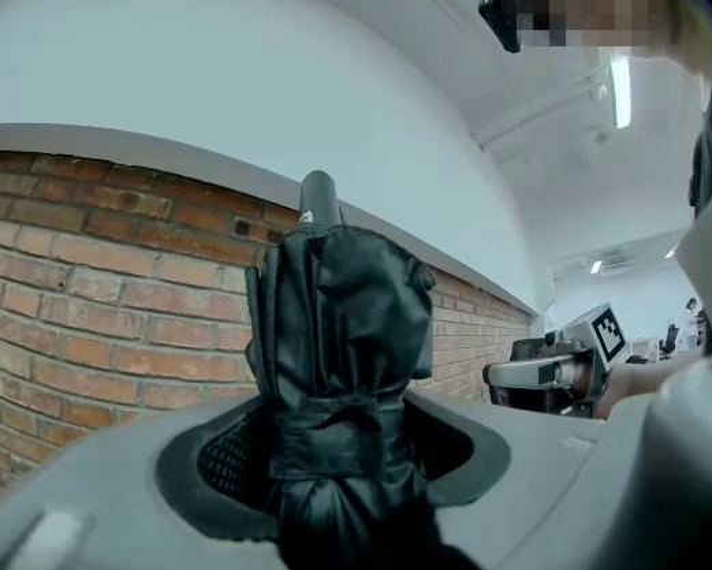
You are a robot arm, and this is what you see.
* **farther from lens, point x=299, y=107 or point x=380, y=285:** Point x=299, y=107
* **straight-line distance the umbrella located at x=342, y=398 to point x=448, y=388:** 36 inches
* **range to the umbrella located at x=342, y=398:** 3 inches
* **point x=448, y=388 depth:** 31 inches
